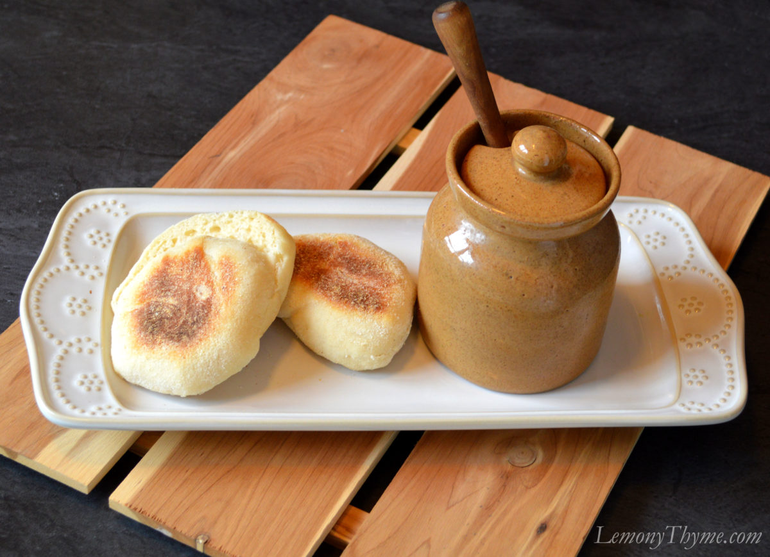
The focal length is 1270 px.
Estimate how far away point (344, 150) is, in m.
0.74
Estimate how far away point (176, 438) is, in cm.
59.8
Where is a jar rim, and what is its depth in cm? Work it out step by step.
Location: (544, 223)
Opposite edges: (447, 169), (618, 184)
Span in the image = sqrt((618 - 447)**2 + (184 - 169)**2) = 172 px
Physical span ~ 7.5 cm
Distance = focal length * physical span / span in the image = 1270 * 7.5 / 172 = 55.4 cm
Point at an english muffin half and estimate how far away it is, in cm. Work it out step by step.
Location: (199, 300)
Opposite edges: (127, 379), (273, 221)
Span in the image = sqrt((273 - 127)**2 + (379 - 221)**2) = 215 px
Physical span ~ 10.1 cm
Distance = focal length * physical span / span in the image = 1270 * 10.1 / 215 = 59.7 cm
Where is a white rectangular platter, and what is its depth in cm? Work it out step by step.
Location: (409, 393)
Opposite edges: (20, 312), (743, 345)
Span in the image = sqrt((743 - 20)**2 + (345 - 312)**2) = 724 px
Physical span ~ 35.0 cm
Distance = focal length * physical span / span in the image = 1270 * 35.0 / 724 = 61.4 cm
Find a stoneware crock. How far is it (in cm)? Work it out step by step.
Location: (516, 274)
Opposite edges: (500, 389), (542, 112)
Span in the image = sqrt((542 - 500)**2 + (389 - 112)**2) = 280 px
Physical span ~ 12.7 cm
Distance = focal length * physical span / span in the image = 1270 * 12.7 / 280 = 57.6 cm
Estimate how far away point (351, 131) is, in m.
0.76
